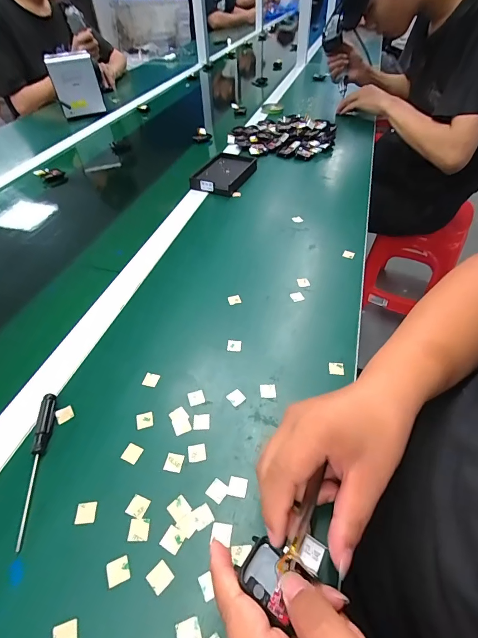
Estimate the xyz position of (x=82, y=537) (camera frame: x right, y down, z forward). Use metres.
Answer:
(-0.124, 0.173, 0.269)

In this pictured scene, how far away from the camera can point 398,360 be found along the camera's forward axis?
0.947ft

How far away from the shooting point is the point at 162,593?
0.797ft

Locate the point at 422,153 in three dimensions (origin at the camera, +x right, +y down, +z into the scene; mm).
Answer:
(448, -404, 826)

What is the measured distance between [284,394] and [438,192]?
98.2cm

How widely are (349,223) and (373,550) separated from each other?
47.0 centimetres

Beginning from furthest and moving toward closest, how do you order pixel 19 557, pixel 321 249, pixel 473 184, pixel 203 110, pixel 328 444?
pixel 203 110 → pixel 473 184 → pixel 321 249 → pixel 19 557 → pixel 328 444

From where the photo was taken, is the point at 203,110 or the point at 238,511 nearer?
the point at 238,511

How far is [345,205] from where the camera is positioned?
0.642 meters

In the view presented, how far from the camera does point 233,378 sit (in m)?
0.366

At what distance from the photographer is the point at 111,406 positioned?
13.73 inches

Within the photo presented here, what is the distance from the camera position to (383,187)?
3.463ft

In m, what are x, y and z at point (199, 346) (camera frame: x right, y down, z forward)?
(-0.047, 0.032, 0.402)

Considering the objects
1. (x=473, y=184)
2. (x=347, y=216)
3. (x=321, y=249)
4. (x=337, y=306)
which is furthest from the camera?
(x=473, y=184)

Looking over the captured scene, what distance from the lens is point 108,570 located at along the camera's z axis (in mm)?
253

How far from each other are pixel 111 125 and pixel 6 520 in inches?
43.74

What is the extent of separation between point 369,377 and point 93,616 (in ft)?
0.876

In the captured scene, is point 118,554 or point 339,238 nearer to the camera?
point 118,554

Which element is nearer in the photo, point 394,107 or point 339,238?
point 339,238

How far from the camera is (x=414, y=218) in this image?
111.6 centimetres

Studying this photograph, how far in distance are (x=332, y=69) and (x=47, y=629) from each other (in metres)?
1.272

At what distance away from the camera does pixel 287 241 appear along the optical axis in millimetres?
546

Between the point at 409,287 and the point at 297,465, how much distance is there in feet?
4.821
